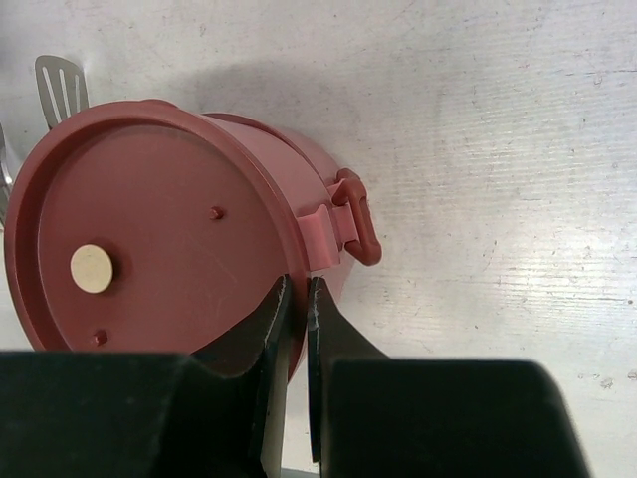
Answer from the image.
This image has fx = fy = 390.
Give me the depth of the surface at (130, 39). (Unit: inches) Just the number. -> 11.7
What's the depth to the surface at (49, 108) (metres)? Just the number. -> 0.287
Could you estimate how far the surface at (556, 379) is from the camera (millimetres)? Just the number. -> 254
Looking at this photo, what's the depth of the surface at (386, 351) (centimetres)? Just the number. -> 28.4
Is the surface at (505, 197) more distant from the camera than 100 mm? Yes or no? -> Yes.
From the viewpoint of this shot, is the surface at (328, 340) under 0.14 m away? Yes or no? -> Yes.
